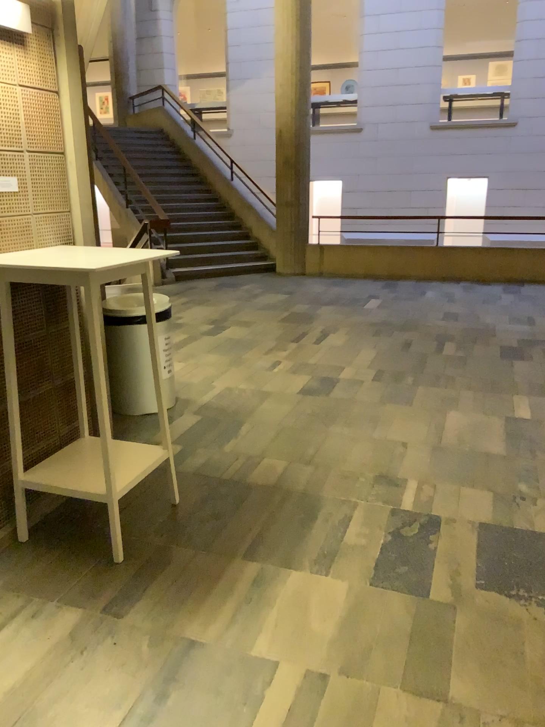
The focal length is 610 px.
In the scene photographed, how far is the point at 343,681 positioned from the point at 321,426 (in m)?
2.01

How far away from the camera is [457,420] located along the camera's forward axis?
3756 mm

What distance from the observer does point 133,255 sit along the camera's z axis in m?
2.47

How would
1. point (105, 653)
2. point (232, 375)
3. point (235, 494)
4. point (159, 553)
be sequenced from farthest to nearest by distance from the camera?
point (232, 375) > point (235, 494) > point (159, 553) > point (105, 653)

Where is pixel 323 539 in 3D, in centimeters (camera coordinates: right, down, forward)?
(22, 77, 253)

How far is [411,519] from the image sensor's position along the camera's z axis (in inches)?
105

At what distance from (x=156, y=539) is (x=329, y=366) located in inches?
104

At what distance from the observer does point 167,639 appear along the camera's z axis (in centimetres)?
199

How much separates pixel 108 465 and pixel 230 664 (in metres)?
0.89

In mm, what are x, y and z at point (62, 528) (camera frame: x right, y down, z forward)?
(-901, 745, 2611)

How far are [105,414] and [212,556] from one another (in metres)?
0.72

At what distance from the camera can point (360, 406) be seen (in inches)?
159

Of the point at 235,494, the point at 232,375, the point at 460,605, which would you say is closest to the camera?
the point at 460,605

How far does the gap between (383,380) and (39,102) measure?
2969mm

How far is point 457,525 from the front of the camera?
103 inches

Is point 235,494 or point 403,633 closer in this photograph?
point 403,633

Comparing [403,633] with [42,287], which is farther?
[42,287]

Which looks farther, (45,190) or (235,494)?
(235,494)

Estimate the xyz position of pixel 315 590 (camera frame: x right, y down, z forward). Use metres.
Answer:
(0.16, 0.86, 2.21)

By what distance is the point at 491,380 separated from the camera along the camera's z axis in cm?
443

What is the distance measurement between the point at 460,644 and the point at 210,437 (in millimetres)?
1951

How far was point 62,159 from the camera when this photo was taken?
2.70 m

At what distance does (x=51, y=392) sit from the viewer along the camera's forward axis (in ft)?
8.77
